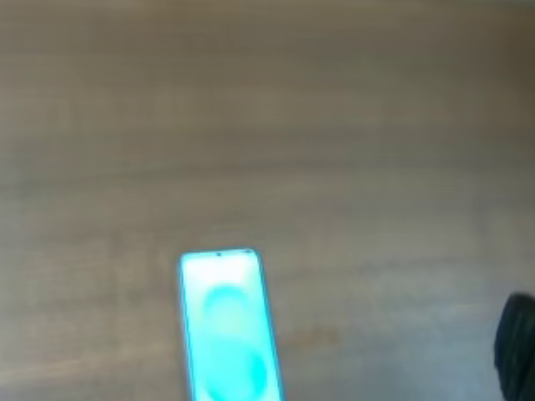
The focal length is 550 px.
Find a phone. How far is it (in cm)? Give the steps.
Location: (234, 376)
Opposite edges: (186, 345), (273, 336)
Apparent span = √((273 − 186)² + (345 − 336)²) = 87 px
Real span ≈ 7.1 cm
Distance from the camera = focal length × real span / apparent span = 550 × 7.1 / 87 = 44.9 cm
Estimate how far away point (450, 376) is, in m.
0.477
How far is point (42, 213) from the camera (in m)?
0.440
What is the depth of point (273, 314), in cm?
45.7
